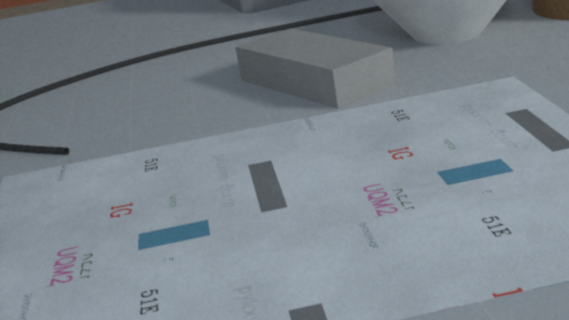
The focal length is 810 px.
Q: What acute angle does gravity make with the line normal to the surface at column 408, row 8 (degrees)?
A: 52
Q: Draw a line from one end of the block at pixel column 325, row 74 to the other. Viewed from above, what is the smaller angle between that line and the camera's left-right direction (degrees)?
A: 54
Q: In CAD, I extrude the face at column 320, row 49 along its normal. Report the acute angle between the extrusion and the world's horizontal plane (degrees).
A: 90
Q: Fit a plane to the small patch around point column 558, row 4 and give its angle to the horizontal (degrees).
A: 87
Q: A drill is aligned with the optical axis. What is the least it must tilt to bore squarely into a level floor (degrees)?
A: 67
